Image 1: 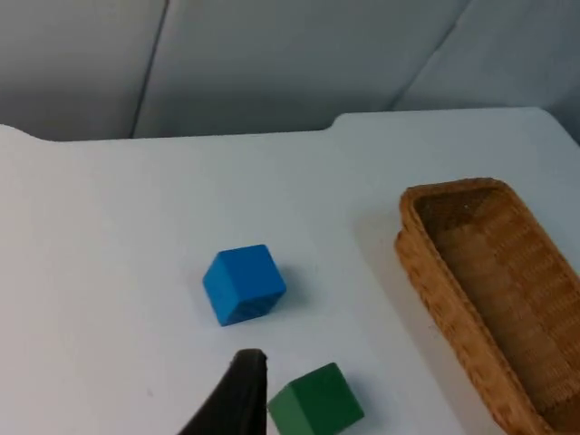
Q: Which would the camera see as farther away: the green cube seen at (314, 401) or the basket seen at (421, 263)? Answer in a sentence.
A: I think the basket.
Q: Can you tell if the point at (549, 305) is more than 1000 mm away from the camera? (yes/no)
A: No
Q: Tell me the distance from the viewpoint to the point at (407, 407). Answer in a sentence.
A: I'd estimate 525 mm.
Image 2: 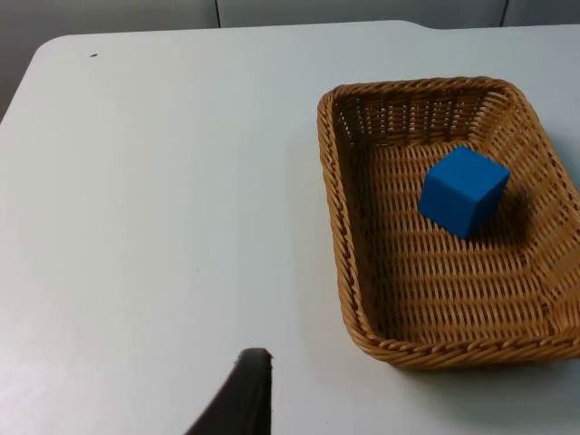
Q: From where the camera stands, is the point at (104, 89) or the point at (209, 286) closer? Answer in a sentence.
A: The point at (209, 286) is in front.
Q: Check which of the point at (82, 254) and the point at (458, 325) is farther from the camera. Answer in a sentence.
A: The point at (82, 254) is further away.
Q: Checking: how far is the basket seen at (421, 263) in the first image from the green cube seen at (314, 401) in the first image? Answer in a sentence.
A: My estimate is 220 mm.
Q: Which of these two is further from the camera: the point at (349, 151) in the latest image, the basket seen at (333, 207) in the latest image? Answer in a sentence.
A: The point at (349, 151) in the latest image is farther.
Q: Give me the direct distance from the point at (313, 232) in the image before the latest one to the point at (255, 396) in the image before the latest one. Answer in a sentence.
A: The distance is about 535 mm.
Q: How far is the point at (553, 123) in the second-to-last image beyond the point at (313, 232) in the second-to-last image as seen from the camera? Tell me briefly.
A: Looks like 376 mm.
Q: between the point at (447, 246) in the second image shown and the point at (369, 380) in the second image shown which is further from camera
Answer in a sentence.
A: The point at (447, 246) in the second image shown is deeper.
